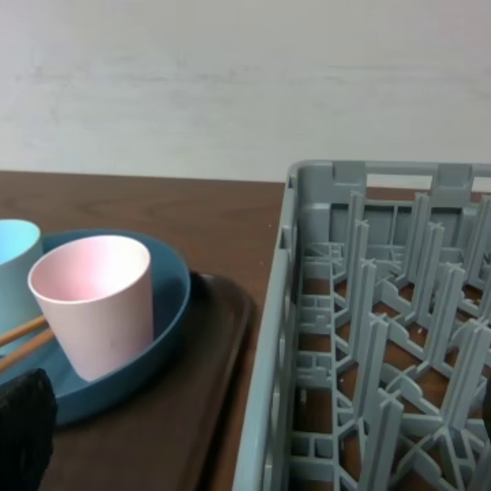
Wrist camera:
Sorting the image centre and the pinkish-white cup by x descending, which comes first, the centre or the object?
the centre
After the wrist spins the camera 180 degrees about its viewing axis, where does the pinkish-white cup appear, left or right?
right
